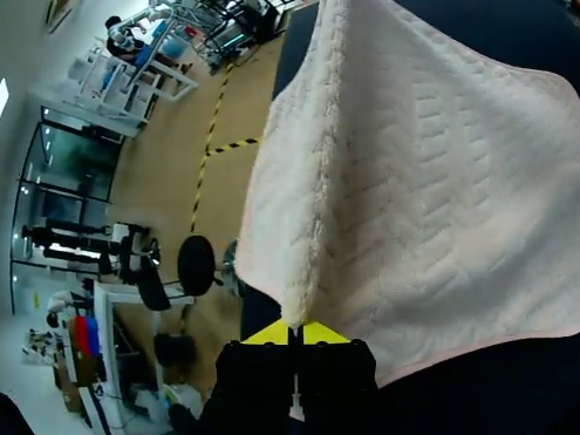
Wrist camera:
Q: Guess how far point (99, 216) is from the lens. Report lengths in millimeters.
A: about 3597 mm
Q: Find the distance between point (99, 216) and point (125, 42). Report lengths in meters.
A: about 3.317 m
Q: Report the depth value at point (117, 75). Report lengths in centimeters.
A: about 253.9 cm
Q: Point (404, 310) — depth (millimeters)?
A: about 145 mm
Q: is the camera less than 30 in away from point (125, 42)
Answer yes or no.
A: no
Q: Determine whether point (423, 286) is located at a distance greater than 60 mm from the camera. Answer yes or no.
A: yes
